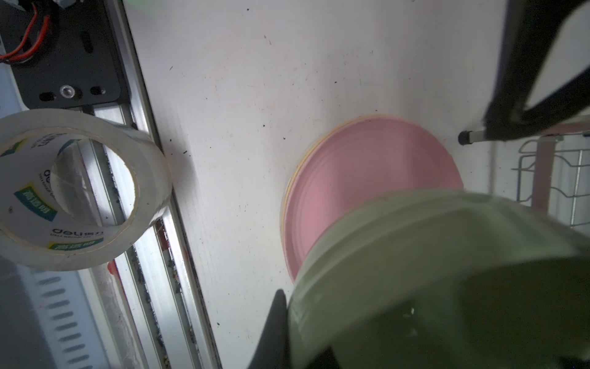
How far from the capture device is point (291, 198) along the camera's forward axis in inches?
7.50

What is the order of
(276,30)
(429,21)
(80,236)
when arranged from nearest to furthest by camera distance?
(80,236)
(276,30)
(429,21)

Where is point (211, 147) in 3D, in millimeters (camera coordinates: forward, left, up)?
(205, 82, 31)

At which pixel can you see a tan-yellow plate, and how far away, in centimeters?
[301,168], 18.2 centimeters

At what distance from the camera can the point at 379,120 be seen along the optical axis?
19.6cm

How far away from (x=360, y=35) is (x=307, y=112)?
9.9cm

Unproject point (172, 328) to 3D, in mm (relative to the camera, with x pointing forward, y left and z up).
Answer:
(217, 127, -144)

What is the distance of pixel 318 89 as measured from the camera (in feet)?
0.724

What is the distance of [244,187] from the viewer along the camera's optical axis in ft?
0.707

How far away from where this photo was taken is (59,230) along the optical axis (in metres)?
0.160

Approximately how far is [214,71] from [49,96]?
13.4cm

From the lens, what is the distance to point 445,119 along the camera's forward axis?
258mm

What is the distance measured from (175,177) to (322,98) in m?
0.168

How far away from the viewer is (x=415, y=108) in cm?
24.7

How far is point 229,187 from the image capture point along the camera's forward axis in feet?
0.698

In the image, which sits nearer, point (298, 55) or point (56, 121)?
point (56, 121)

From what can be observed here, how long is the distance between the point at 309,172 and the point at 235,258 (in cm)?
11.8
